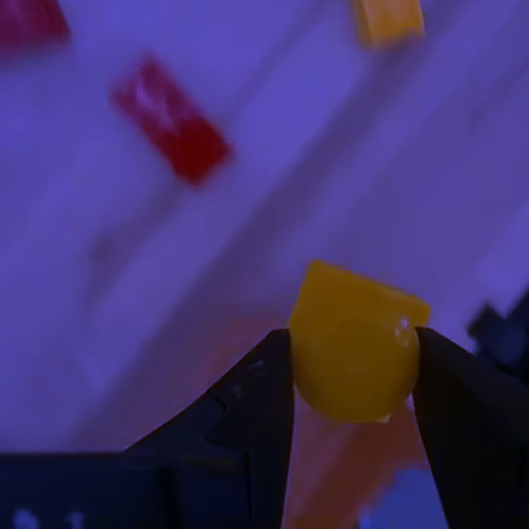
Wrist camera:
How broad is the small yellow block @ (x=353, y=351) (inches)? Roughly 1.1 in.
